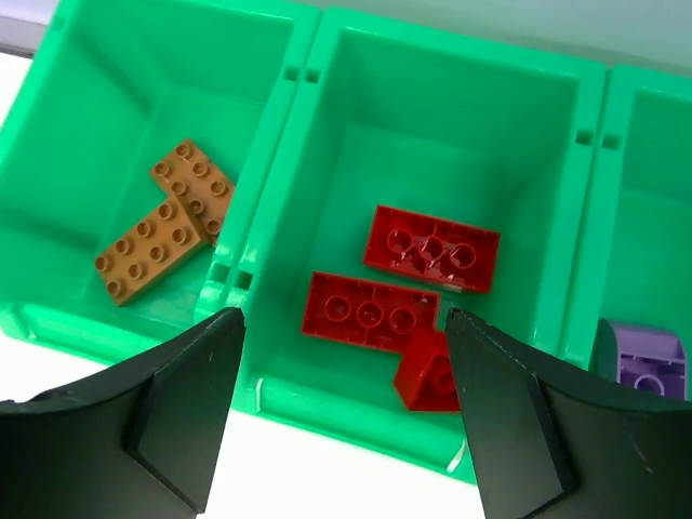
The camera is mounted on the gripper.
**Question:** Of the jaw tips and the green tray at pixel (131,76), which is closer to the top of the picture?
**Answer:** The green tray at pixel (131,76) is closer to the top edge than the jaw tips.

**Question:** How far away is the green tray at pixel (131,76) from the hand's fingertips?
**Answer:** My estimate: 18.7 cm.

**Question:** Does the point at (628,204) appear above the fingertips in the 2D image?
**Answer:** Yes.

